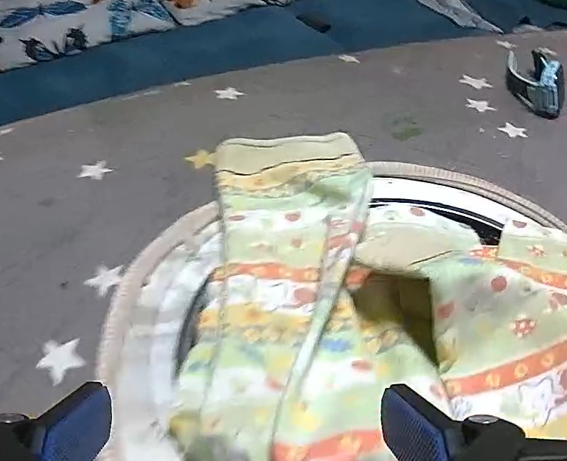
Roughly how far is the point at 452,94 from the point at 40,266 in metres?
0.37

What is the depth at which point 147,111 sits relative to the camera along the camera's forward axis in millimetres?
463

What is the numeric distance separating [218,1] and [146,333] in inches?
61.21

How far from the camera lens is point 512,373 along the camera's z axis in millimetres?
243

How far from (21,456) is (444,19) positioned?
69.77 inches

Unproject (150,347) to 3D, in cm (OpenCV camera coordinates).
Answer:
(-6.8, 6.0, 27.1)

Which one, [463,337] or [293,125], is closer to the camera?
[463,337]

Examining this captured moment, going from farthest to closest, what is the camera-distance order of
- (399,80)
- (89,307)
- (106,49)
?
(106,49) → (399,80) → (89,307)

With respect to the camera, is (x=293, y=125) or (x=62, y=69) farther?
(x=62, y=69)

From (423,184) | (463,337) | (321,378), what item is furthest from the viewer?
(423,184)

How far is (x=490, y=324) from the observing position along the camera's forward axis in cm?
25.4

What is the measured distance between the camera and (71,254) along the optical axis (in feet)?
1.07

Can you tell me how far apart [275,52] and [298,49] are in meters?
0.06

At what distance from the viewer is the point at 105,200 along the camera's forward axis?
1.200ft

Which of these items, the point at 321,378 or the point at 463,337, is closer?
the point at 321,378

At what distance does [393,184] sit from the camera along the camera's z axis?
372mm

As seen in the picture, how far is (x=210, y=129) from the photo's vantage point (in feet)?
1.42

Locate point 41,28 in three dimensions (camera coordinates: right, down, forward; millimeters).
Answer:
(-707, -610, 1439)

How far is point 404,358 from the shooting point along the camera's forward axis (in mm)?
260

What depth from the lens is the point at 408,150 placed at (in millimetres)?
403

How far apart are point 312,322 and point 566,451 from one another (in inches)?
6.90

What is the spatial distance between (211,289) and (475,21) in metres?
1.63

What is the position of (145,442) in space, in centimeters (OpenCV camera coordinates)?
(-6.2, 9.5, 22.9)
